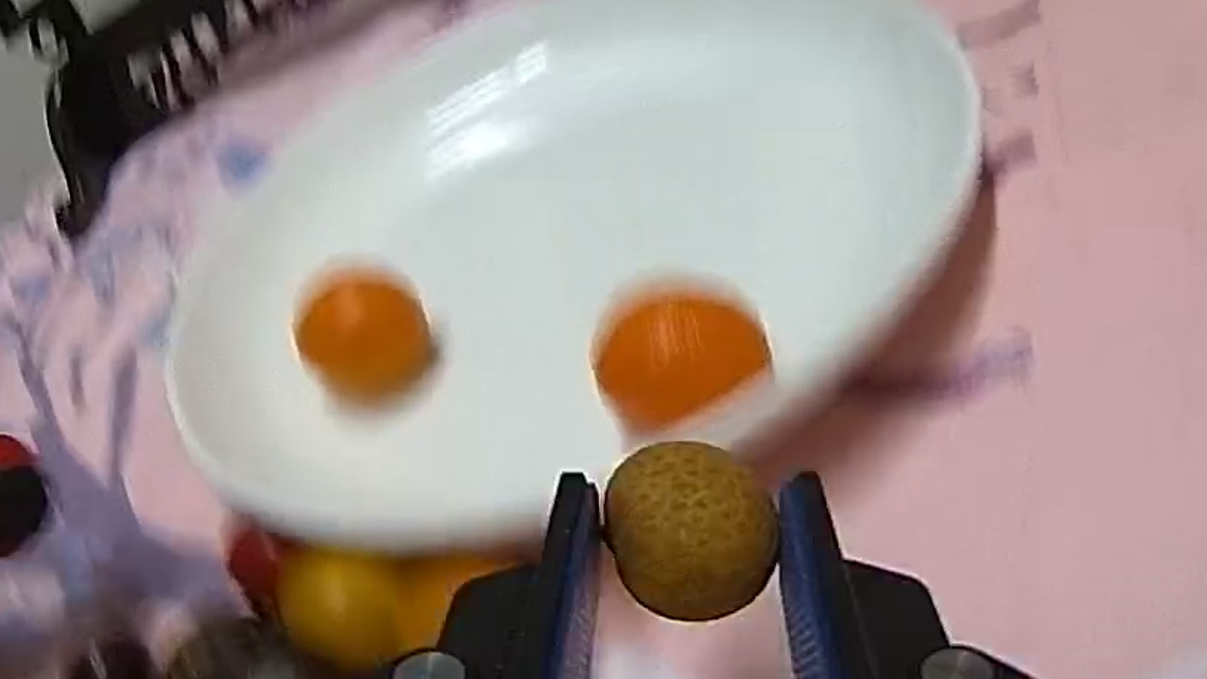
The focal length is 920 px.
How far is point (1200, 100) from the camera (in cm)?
24.7
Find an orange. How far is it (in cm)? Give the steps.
Location: (671, 349)
Edges: (599, 388), (750, 313)
Size in pixels = √((750 - 599)² + (388 - 313)²) = 169 px
Actual size ≈ 3.7 cm
Distance from the camera = focal length × actual size / size in pixels = 920 × 3.7 / 169 = 20.1 cm
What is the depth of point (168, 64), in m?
0.487
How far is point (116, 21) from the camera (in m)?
0.460
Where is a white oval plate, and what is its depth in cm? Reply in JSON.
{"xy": [761, 128], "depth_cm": 29.6}
